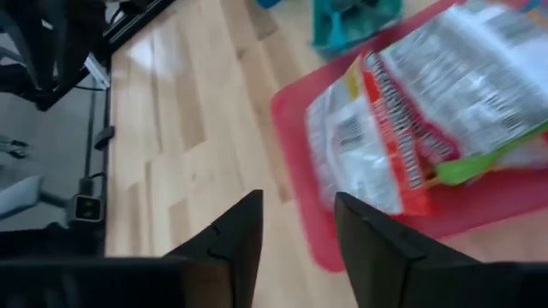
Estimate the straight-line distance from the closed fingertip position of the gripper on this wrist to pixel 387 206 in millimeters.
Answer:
117

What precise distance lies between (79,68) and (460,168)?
0.36m

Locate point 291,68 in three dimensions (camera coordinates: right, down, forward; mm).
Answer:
(25, -121, 390)

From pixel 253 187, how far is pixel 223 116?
13.0cm

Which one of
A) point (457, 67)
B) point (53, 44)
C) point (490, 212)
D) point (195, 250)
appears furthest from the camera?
point (53, 44)

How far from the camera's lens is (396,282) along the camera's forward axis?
2.42 inches

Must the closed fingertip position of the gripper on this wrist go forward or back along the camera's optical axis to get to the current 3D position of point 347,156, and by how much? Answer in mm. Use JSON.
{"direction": "forward", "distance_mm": 118}

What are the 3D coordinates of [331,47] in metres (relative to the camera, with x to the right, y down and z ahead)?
(0.057, -0.106, 0.272)

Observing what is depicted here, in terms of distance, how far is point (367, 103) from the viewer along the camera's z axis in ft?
0.71

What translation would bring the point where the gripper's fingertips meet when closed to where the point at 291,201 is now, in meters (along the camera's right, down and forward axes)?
(0.010, 0.035, 0.213)

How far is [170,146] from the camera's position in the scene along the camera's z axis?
459 millimetres

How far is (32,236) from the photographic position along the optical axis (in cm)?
84.9

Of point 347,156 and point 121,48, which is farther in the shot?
point 121,48

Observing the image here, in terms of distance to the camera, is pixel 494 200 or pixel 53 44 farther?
pixel 53 44

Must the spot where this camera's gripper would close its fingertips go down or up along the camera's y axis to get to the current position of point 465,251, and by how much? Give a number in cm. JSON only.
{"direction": "down", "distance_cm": 6.1}

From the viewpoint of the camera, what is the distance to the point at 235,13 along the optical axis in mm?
498

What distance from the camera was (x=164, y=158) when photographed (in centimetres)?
45.6

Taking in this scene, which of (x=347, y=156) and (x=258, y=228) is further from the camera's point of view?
(x=347, y=156)

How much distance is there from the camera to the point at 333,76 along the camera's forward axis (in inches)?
11.47

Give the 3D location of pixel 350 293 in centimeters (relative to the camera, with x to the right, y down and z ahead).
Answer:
(7.2, 13.1, 26.1)

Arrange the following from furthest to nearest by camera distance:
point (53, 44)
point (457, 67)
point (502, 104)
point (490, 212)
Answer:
1. point (53, 44)
2. point (490, 212)
3. point (457, 67)
4. point (502, 104)

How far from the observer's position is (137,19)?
0.65 meters

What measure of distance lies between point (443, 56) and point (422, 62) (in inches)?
0.63

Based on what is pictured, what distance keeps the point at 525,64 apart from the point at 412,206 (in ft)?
0.37

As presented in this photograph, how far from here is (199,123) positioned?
0.44m

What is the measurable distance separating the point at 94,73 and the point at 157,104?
0.796 feet

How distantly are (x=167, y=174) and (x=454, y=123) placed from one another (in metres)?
0.39
